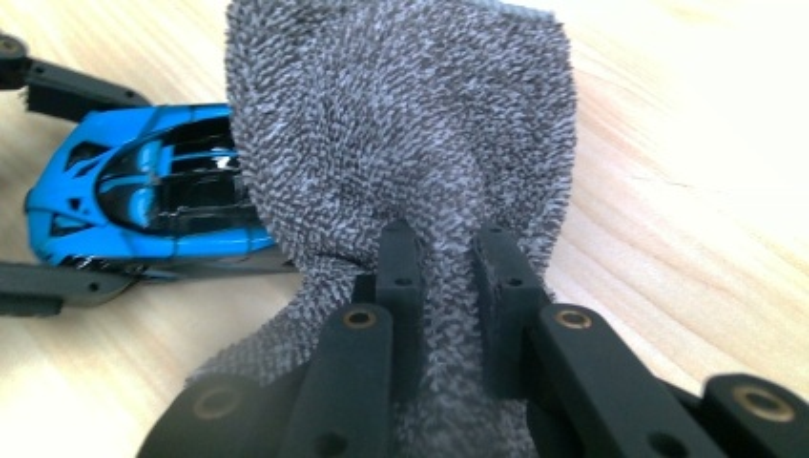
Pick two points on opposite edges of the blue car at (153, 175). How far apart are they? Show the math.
Real size ≈ 6.5 cm
Endpoints: (149, 107), (160, 276)
Size in pixels = sqrt((160 - 149)^2 + (276 - 107)^2) = 169 px
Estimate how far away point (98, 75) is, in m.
0.19
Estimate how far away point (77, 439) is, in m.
0.14
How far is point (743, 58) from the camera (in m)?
0.19
